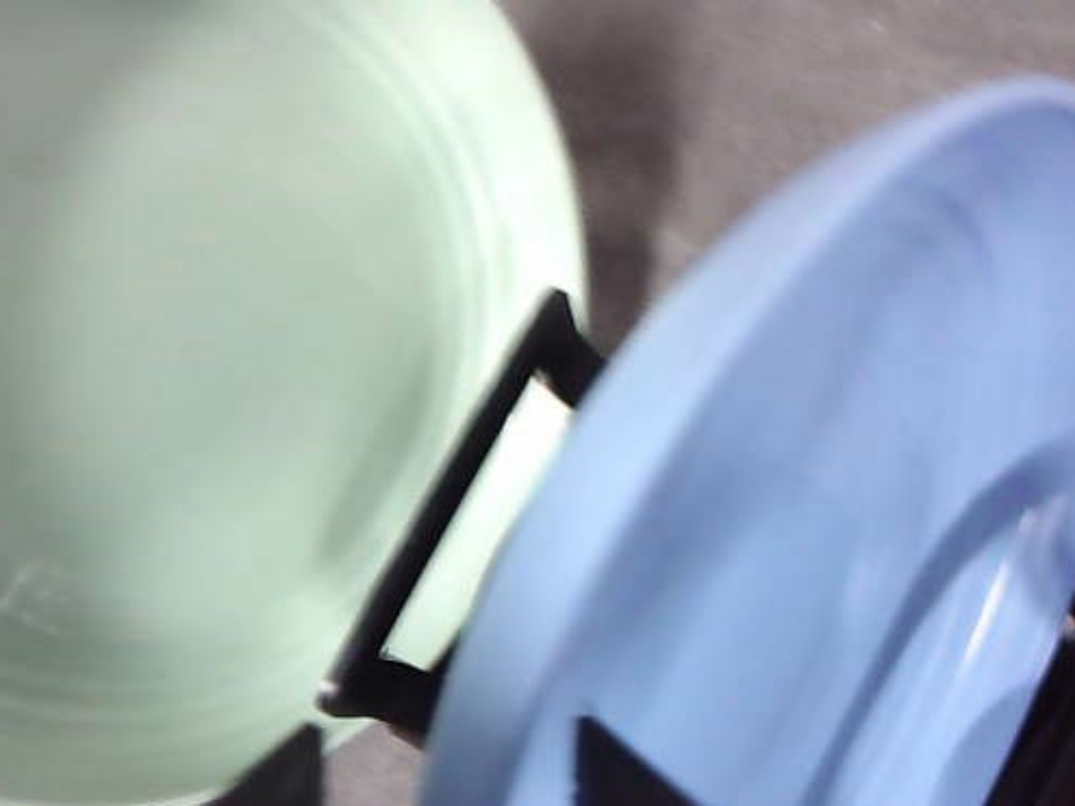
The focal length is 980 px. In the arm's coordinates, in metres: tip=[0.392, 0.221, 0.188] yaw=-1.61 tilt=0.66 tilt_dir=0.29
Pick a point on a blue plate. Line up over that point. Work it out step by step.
Blue plate: at (795, 555)
Spot straight below the gripper: (450, 753)
Offset right in the image: about 0.050 m
Offset up in the image: about 0.037 m
Image right, in the arm's axes = (cos(yaw), sin(yaw)) = (cos(-1.61), sin(-1.61)) = (-0.039, -0.999)
Image up, in the arm's axes = (-sin(yaw), cos(yaw)) = (0.999, -0.039)
Move = offset right * image right + offset up * image up = 0.050 * (-0.039, -0.999) + 0.037 * (0.999, -0.039) = (0.035, -0.051) m
Goal = tip + move = (0.392, 0.221) + (0.035, -0.051) = (0.427, 0.170) m
Distance to move = sqrt(0.035^2 + (-0.051)^2) = 0.062 m
Lined up already (within 0.02 m)? 0.062 >= 0.02, so no
